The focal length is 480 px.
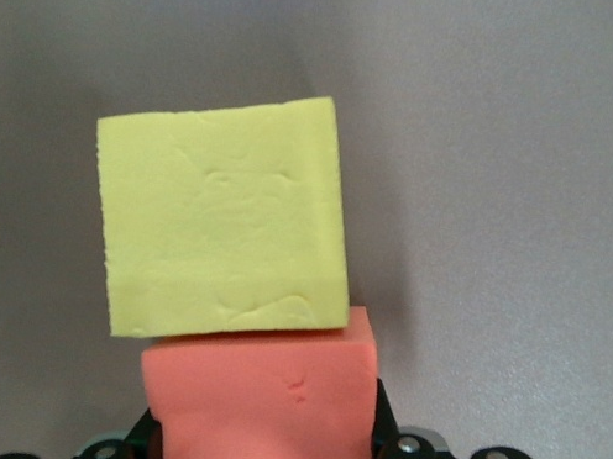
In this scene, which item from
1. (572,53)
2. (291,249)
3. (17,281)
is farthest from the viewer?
(17,281)

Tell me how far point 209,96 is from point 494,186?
11.3 centimetres

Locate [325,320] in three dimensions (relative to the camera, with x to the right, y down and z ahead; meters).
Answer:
(0.005, 0.023, 0.122)

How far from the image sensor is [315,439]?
0.124 meters

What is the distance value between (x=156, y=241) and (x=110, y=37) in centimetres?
11.2

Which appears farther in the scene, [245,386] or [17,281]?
[17,281]

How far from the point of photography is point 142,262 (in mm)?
125

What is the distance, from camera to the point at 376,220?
0.178 m

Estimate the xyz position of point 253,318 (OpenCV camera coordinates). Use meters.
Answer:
(-0.013, 0.023, 0.123)

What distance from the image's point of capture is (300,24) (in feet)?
0.594

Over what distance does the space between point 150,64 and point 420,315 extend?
14.3cm

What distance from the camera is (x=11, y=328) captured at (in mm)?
198

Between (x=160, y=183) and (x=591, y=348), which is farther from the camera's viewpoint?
(x=591, y=348)

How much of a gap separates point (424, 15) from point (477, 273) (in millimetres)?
97

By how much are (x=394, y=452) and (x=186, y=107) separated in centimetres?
14.2

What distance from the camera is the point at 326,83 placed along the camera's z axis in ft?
0.590

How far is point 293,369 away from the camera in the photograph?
0.123m

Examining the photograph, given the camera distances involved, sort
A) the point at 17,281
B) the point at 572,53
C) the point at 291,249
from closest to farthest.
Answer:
1. the point at 291,249
2. the point at 572,53
3. the point at 17,281

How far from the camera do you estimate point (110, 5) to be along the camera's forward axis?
19.1 cm

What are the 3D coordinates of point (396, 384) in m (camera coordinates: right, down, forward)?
(0.033, 0.058, 0.178)

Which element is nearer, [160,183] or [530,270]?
[160,183]

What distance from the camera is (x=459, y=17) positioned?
17.4cm

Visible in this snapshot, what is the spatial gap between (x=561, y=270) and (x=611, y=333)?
2.8 centimetres
